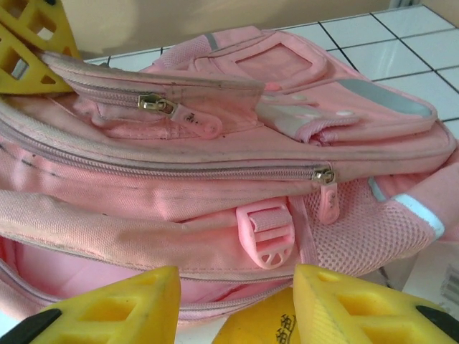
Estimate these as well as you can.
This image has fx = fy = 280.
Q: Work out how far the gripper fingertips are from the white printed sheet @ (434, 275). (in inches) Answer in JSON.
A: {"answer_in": 8.5}
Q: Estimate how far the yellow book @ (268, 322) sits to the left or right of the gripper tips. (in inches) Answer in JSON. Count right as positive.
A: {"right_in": 1.0}
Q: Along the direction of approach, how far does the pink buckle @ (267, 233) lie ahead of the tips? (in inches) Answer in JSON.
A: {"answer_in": 2.4}
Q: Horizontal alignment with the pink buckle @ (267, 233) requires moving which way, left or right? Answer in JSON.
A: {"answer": "right"}
